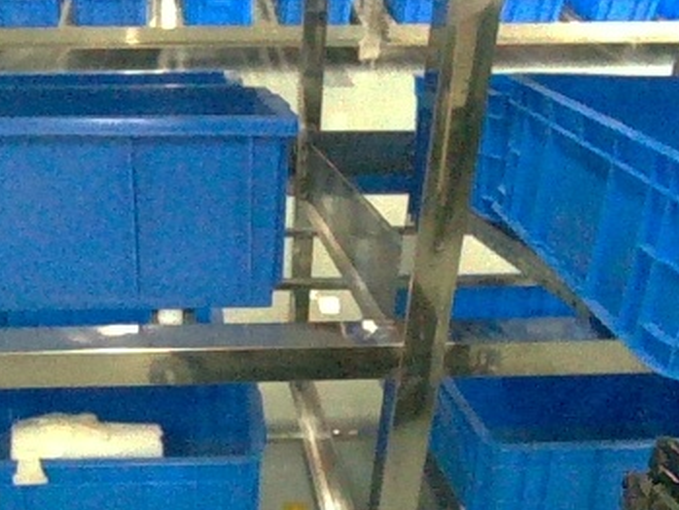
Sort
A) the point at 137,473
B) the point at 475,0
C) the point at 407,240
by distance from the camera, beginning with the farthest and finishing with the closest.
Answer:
the point at 137,473 → the point at 407,240 → the point at 475,0

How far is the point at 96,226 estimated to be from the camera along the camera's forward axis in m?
0.653

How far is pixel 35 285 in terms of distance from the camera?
664 mm

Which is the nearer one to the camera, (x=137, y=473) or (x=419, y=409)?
(x=419, y=409)

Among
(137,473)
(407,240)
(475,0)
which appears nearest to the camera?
(475,0)

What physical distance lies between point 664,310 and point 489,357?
14.6cm

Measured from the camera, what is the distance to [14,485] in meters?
0.854

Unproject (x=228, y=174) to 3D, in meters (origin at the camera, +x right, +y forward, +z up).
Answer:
(-0.092, 0.645, 0.066)

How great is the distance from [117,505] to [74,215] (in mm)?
402

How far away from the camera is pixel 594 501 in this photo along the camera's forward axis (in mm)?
992

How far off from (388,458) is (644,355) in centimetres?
25.0

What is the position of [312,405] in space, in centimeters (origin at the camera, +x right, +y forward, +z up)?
(-4.9, 135.3, -26.1)

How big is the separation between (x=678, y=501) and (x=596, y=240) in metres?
0.640

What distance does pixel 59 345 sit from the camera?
0.633 metres

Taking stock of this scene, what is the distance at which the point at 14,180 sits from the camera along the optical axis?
2.052 feet

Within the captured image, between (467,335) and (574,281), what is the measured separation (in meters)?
0.127

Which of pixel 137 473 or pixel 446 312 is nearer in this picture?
pixel 446 312

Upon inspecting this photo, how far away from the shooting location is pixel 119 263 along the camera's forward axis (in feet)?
2.187

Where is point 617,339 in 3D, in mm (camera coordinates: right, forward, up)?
(238, 709, -74)

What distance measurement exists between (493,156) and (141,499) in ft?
1.905

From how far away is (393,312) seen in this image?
78.2 cm

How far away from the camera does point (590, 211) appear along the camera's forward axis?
0.738m

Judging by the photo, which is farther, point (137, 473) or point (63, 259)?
point (137, 473)
